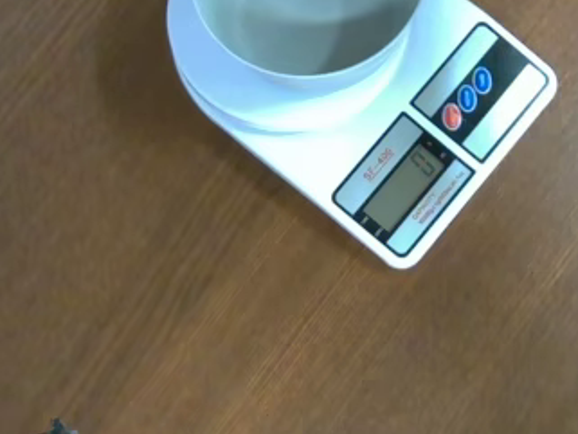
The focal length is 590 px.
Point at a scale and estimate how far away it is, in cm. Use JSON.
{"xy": [389, 146], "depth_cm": 34.1}
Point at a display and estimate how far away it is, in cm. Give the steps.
Pixel: (389, 204)
Opposite edges: (376, 220), (431, 155)
Size in the image = √((431 − 376)² + (220 − 155)²) = 85 px
Physical size ≈ 5.0 cm
Depth = focal length × physical size / size in the image = 590 × 5.0 / 85 = 34.7 cm
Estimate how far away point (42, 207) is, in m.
0.366
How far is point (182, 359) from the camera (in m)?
0.349
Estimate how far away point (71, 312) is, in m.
0.356
